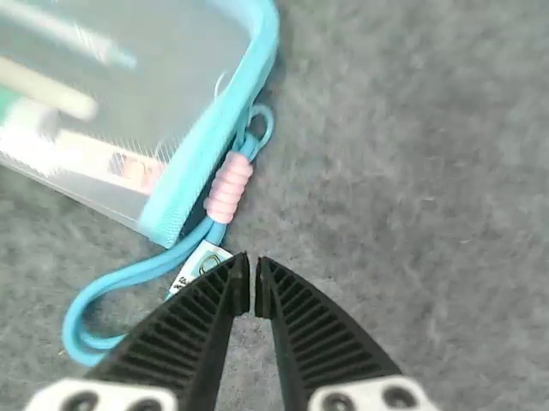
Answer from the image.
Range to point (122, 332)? Around 190 mm.
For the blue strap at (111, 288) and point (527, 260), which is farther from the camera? Point (527, 260).
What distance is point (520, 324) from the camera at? Around 236 mm.
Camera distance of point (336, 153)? Around 204 mm.
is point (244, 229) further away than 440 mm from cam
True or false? False.
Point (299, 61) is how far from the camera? Around 197 mm.
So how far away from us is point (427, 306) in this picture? Around 222 mm.
